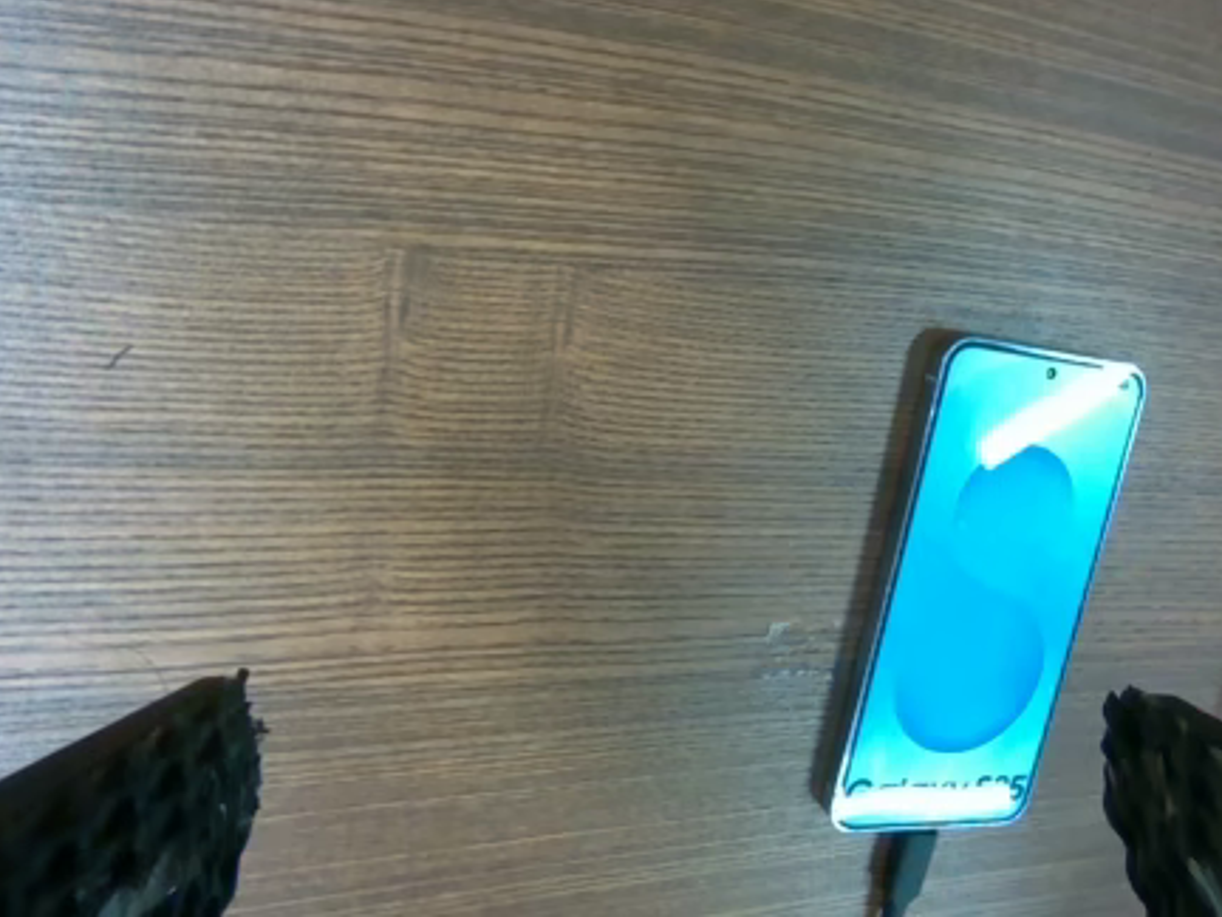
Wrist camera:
The longest measurement of the phone is around 0.145 m.
In this image, the depth of the phone is roughly 0.252 m.
